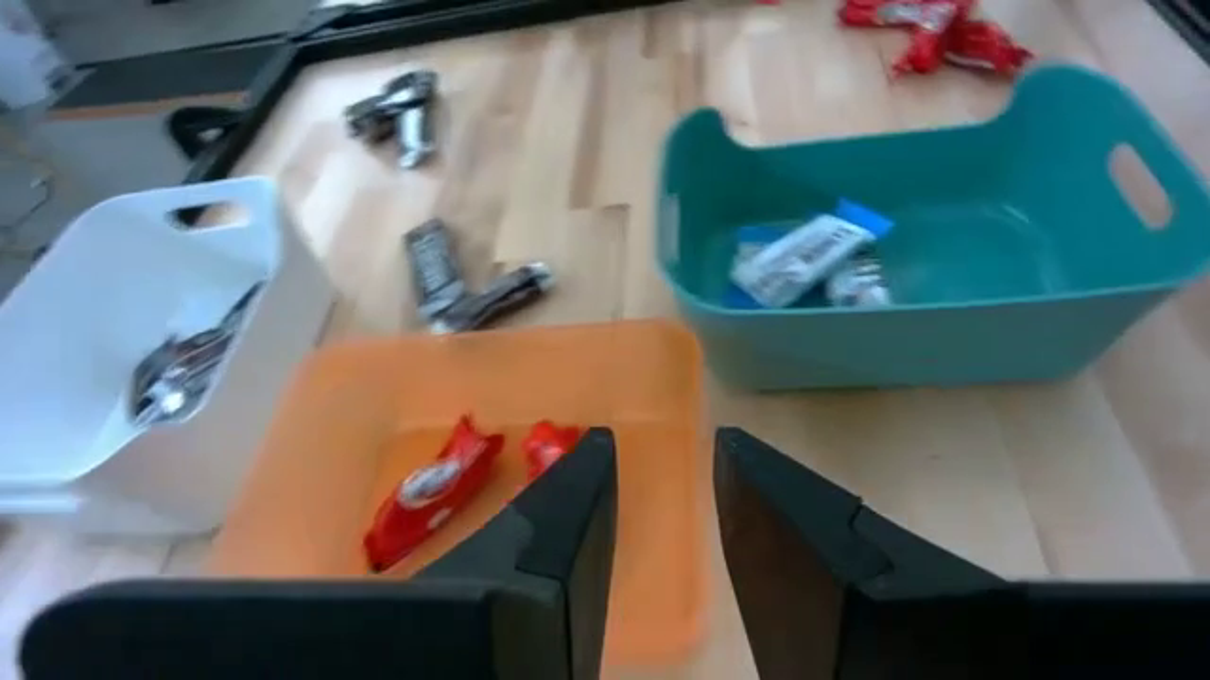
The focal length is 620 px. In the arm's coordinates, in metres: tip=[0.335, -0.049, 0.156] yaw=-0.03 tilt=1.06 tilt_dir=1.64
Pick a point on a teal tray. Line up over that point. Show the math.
Teal tray: at (1027, 263)
Where the gripper would land: (710, 666)
Error right in the picture ≈ 0.180 m
Error up in the picture ≈ 0.175 m
Picture right, in the arm's axes = (cos(yaw), sin(yaw)) = (cos(-0.03), sin(-0.03)) = (1.000, -0.030)
Picture up, in the arm's axes = (-sin(yaw), cos(yaw)) = (0.030, 1.000)
Move = error right * picture right + error up * picture up = 0.180 * (1.000, -0.030) + 0.175 * (0.030, 1.000) = (0.185, 0.170) m
New position = tip + move = (0.335, -0.049) + (0.185, 0.170) = (0.520, 0.121) m
Length of the move = sqrt(0.185^2 + 0.170^2) = 0.251 m
Lined up already (within 0.02 m)? 0.251 >= 0.02, so no
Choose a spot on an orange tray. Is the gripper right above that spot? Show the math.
Orange tray: at (380, 395)
Where the gripper would land: (710, 666)
Error right in the picture ≈ -0.150 m
Error up in the picture ≈ 0.123 m
Picture right, in the arm's axes = (cos(yaw), sin(yaw)) = (cos(-0.03), sin(-0.03)) = (1.000, -0.030)
Picture up, in the arm's axes = (-sin(yaw), cos(yaw)) = (0.030, 1.000)
Move = error right * picture right + error up * picture up = -0.150 * (1.000, -0.030) + 0.123 * (0.030, 1.000) = (-0.146, 0.128) m
New position = tip + move = (0.335, -0.049) + (-0.146, 0.128) = (0.189, 0.079) m
Length of the move = sqrt((-0.146)^2 + 0.128^2) = 0.194 m
Lined up (within 0.02 m)? 0.194 >= 0.02, so no
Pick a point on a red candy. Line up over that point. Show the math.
Red candy: at (443, 484)
Where the gripper would land: (710, 666)
Error right in the picture ≈ -0.110 m
Error up in the picture ≈ 0.074 m
Picture right, in the arm's axes = (cos(yaw), sin(yaw)) = (cos(-0.03), sin(-0.03)) = (1.000, -0.030)
Picture up, in the arm's axes = (-sin(yaw), cos(yaw)) = (0.030, 1.000)
Move = error right * picture right + error up * picture up = -0.110 * (1.000, -0.030) + 0.074 * (0.030, 1.000) = (-0.108, 0.077) m
New position = tip + move = (0.335, -0.049) + (-0.108, 0.077) = (0.227, 0.028) m
Length of the move = sqrt((-0.108)^2 + 0.077^2) = 0.133 m
Lined up already (within 0.02 m)? 0.133 >= 0.02, so no
